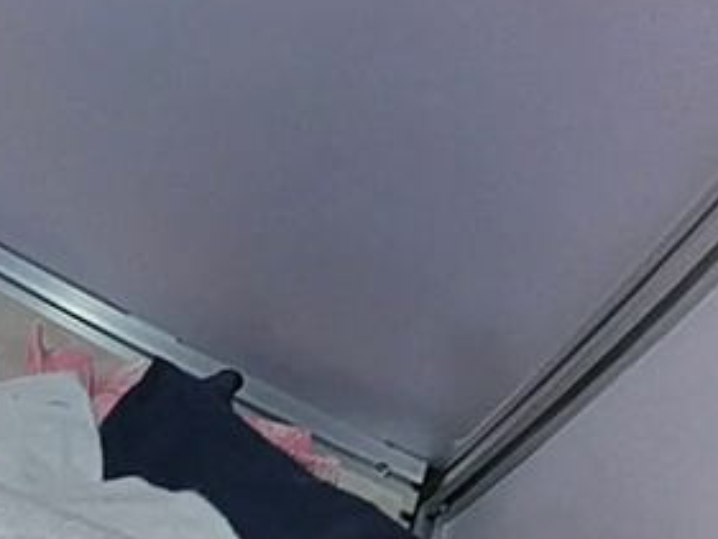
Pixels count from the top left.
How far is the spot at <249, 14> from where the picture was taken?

462 millimetres

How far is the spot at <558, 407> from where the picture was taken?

589 millimetres

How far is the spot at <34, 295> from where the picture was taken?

643 millimetres

